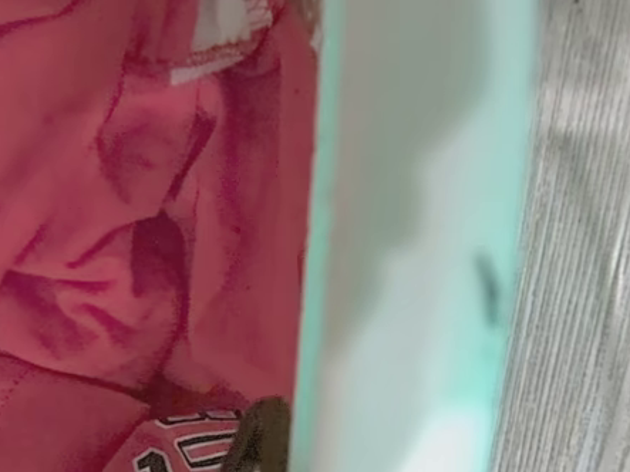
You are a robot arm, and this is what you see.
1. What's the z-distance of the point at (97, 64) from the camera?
approx. 16.9 centimeters
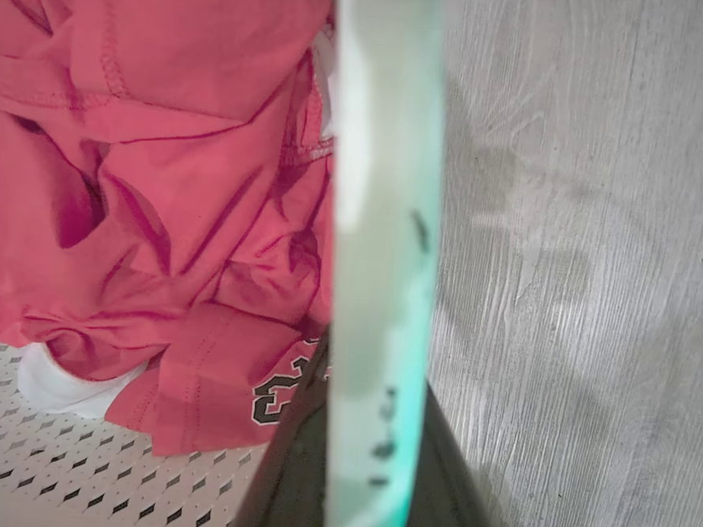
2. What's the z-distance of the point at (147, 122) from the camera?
approx. 13.4 centimeters
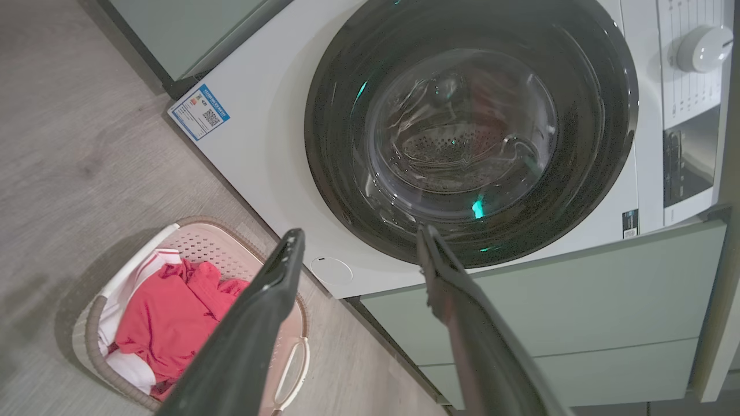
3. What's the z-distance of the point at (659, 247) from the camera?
approx. 52.0 centimeters
